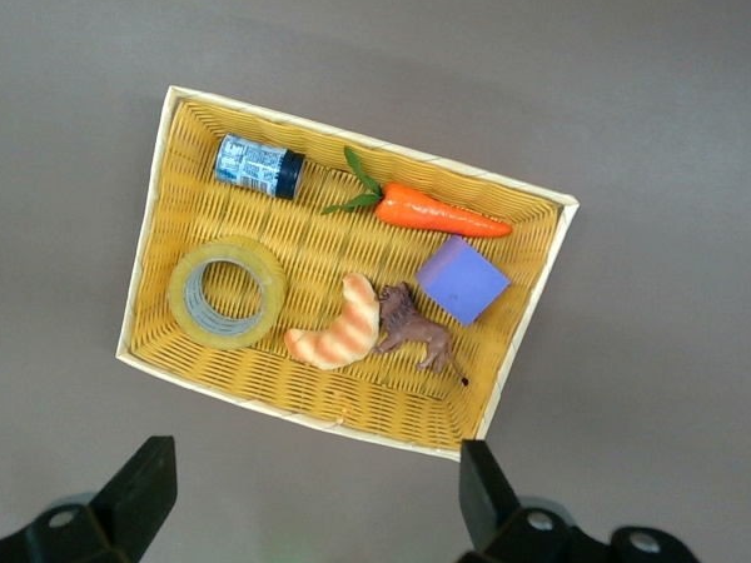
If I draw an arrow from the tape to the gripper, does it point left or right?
Right.
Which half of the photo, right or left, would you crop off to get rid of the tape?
Left.
